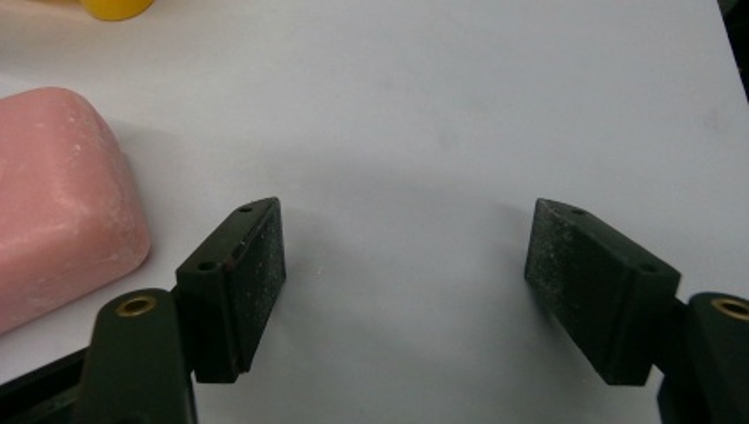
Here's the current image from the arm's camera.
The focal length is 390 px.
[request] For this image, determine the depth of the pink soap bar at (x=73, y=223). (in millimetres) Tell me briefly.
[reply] Estimated at 84 millimetres.
